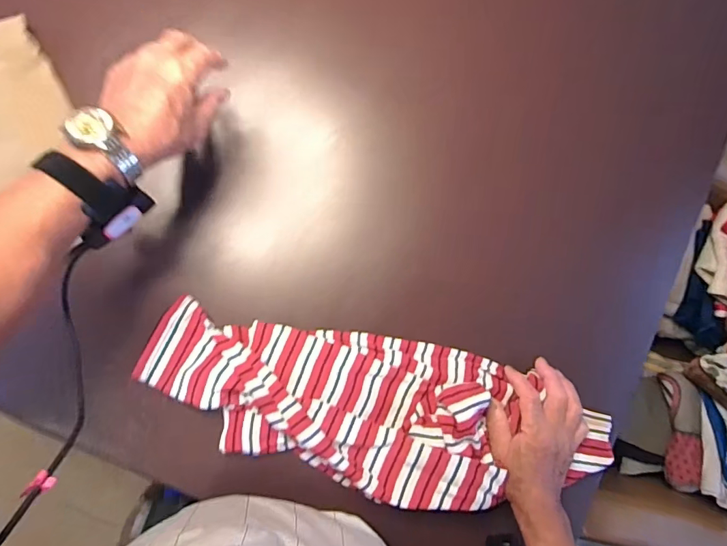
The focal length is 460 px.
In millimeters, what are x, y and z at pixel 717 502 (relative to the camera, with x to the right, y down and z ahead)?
(597, 388, 771)

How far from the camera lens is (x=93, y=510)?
1.161 meters

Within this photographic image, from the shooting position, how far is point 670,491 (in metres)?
0.832

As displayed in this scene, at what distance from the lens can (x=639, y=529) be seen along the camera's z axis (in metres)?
0.789

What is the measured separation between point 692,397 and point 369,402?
636mm

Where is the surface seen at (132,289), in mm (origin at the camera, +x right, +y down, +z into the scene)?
(-273, 20, 541)

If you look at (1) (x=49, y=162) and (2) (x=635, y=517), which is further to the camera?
(2) (x=635, y=517)

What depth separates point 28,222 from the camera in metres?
0.341

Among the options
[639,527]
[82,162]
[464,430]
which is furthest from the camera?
[639,527]

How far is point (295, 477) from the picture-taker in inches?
21.80

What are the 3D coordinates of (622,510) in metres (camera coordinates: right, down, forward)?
(0.466, 0.426, 0.821)

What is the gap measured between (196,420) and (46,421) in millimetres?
172

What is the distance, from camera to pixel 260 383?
1.654 ft

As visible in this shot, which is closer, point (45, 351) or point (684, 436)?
point (45, 351)

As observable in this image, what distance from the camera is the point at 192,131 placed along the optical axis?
42.8cm

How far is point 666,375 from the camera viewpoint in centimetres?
83.8

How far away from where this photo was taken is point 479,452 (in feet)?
1.698

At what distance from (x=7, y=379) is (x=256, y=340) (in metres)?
0.276

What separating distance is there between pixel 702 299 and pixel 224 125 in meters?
0.837

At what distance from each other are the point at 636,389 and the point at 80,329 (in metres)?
0.905

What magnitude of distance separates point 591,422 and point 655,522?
0.382 metres

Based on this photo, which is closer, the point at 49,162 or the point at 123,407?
the point at 49,162

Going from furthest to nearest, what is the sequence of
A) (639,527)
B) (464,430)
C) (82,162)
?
(639,527), (464,430), (82,162)
